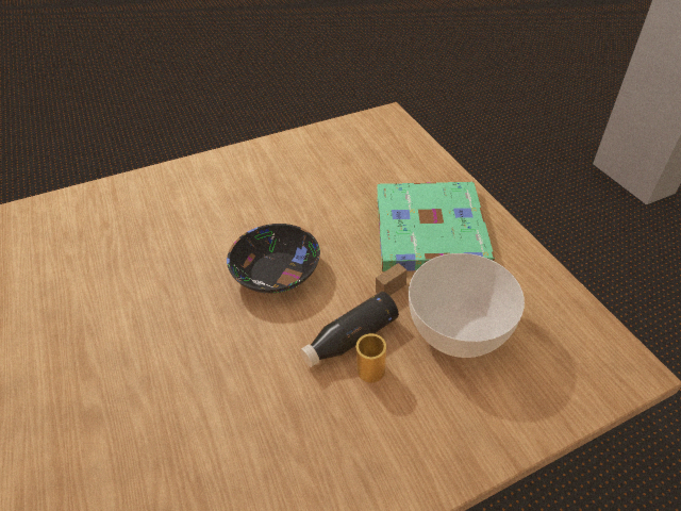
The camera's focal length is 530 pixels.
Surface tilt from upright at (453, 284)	29 degrees
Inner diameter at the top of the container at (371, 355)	3.5 centimetres
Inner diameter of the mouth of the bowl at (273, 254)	14.5 centimetres
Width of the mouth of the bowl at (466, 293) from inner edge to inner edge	16.4 centimetres
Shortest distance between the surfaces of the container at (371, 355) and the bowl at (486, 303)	5.3 centimetres
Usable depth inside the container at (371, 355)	5.4 centimetres
